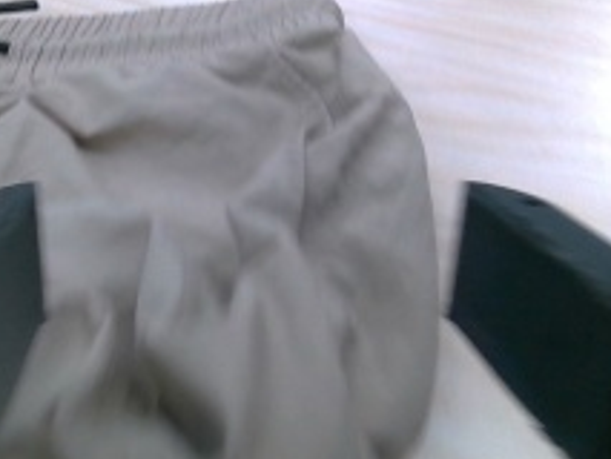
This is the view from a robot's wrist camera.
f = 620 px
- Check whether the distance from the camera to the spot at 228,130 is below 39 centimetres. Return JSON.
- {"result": true}
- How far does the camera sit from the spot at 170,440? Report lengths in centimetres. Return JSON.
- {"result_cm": 15.5}
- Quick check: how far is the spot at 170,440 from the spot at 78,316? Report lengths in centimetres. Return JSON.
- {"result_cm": 4.3}
